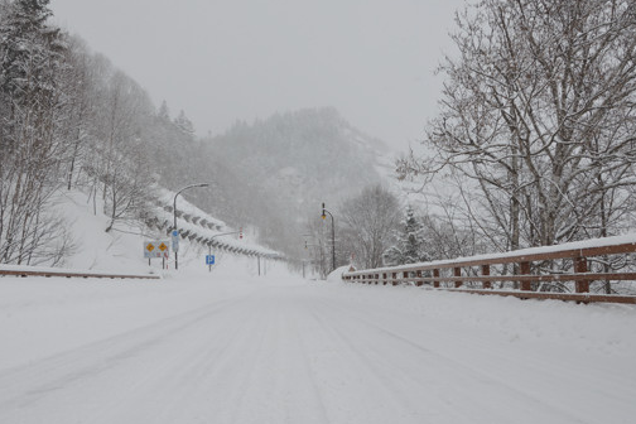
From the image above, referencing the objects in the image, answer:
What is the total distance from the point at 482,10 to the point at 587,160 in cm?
556

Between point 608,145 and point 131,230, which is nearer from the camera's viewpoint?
point 608,145

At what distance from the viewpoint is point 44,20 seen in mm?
26495

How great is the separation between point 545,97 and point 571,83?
78 centimetres

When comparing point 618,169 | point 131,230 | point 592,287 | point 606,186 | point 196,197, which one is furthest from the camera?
point 196,197

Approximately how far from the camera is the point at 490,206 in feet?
44.0

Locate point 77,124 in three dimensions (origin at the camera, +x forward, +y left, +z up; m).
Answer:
(23.37, 15.78, 5.73)

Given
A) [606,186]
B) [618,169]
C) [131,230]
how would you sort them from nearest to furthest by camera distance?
[606,186]
[618,169]
[131,230]

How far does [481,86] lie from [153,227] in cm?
3653

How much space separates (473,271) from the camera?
12.9 meters

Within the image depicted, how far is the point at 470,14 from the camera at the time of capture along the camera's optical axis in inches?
431

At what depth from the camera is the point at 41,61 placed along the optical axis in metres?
23.2

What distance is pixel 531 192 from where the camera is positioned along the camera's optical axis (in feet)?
38.3

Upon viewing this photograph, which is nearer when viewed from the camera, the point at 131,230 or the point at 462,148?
the point at 462,148

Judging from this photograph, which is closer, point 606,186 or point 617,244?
point 617,244

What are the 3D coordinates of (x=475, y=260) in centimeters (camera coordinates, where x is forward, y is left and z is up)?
(986, -367, -116)

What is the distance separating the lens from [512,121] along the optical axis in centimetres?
1083

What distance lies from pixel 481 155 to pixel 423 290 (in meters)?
4.24

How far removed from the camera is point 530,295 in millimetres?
7518

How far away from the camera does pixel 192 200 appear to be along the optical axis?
7038 centimetres

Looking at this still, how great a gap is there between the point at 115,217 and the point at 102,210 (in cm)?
375

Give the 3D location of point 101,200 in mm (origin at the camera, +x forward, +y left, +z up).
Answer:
(35232, 21224, 1176)

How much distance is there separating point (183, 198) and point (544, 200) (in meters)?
59.5
